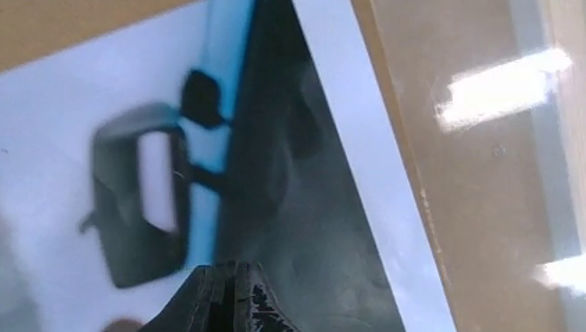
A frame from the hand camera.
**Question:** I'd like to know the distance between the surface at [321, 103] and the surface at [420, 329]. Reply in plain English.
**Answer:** The straight-line distance between the surface at [321, 103] and the surface at [420, 329] is 0.085 meters.

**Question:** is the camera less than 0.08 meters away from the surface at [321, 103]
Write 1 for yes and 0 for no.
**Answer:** 0

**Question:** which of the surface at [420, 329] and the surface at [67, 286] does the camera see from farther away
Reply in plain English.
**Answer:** Comparing the surface at [420, 329] with the surface at [67, 286], the object at greater depth is the surface at [420, 329].

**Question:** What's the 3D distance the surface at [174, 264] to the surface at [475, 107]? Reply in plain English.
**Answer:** The vector from the surface at [174, 264] to the surface at [475, 107] has a length of 0.110 meters.

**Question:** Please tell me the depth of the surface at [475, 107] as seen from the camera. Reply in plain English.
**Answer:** Measured from the camera, the surface at [475, 107] is 0.201 meters away.

